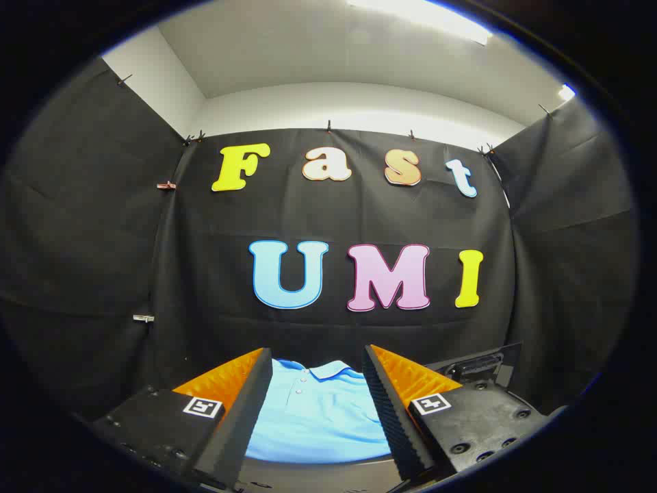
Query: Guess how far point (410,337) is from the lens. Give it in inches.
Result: about 31.7 inches
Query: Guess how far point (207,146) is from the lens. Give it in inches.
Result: about 41.5 inches
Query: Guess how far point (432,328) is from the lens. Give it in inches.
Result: about 32.0 inches
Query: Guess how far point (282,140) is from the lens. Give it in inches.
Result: about 41.4 inches
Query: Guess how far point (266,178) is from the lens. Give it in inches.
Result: about 38.7 inches
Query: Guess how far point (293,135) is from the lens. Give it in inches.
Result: about 41.8 inches
